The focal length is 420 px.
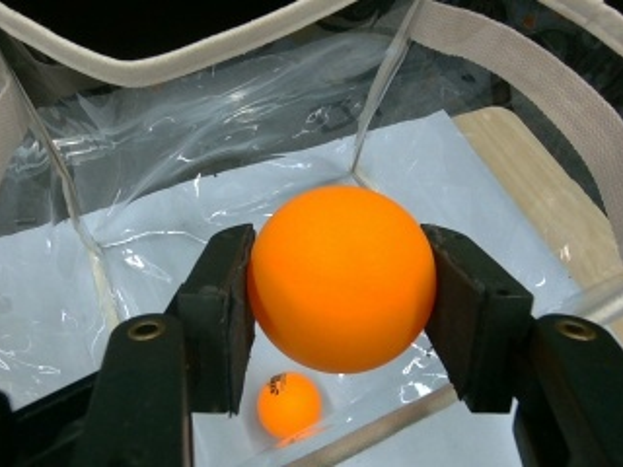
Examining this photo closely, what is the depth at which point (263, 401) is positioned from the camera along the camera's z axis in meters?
0.258

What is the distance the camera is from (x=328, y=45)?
0.714 feet

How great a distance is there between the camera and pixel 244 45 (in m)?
0.160

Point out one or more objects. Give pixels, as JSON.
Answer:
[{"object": "orange ball", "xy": [341, 279]}]

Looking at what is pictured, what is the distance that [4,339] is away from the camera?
288 millimetres

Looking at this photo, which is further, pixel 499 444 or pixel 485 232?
pixel 485 232

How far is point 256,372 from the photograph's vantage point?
29.5 cm

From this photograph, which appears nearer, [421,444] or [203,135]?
[203,135]

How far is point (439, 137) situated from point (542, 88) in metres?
0.192

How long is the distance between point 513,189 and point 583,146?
0.640 ft

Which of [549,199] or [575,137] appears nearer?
[575,137]

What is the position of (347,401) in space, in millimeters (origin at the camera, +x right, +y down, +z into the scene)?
(25, 116, 292)

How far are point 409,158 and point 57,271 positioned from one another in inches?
12.43

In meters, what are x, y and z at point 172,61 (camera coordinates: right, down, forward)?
(-0.049, -0.061, 0.148)

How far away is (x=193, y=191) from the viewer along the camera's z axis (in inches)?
13.97

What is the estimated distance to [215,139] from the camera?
0.276 meters

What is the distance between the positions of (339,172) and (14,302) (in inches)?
10.87

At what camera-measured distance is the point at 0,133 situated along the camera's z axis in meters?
0.171
